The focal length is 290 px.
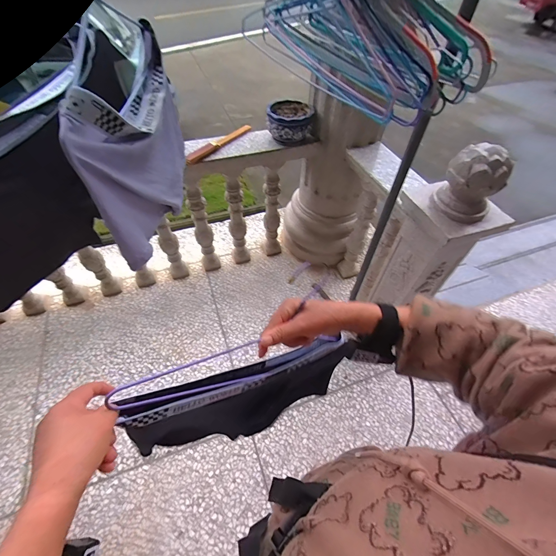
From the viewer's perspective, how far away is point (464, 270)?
180.4 centimetres

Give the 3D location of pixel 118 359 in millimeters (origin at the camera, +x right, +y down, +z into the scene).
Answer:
(-785, 402, 1408)

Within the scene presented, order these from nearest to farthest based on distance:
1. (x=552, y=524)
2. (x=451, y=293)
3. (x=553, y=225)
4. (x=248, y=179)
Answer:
1. (x=552, y=524)
2. (x=451, y=293)
3. (x=553, y=225)
4. (x=248, y=179)

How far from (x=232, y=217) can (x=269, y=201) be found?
22.1 cm

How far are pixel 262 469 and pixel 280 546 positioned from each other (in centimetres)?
99.0

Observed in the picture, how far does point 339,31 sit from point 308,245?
4.249 ft

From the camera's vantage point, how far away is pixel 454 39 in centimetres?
42.6

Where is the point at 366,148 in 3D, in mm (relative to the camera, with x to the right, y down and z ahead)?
(395, -575, 1274)

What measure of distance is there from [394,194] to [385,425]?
97.0 cm

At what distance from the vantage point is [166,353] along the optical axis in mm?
1444

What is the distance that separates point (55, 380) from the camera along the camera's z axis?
51.97 inches

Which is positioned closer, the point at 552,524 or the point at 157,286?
the point at 552,524

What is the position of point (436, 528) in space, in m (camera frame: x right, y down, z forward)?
(0.112, 0.177, 0.203)

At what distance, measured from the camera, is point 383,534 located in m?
0.219

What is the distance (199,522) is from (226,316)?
34.20 inches

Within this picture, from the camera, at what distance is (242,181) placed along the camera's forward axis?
2796 mm

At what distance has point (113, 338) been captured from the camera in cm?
147.5

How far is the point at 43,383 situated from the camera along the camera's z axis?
4.304 ft

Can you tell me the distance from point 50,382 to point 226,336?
0.817 meters

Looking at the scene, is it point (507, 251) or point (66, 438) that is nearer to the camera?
point (66, 438)

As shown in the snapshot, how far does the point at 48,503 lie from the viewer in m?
0.225

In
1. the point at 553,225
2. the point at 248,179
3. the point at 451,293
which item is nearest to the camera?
the point at 451,293

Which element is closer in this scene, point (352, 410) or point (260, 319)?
point (352, 410)
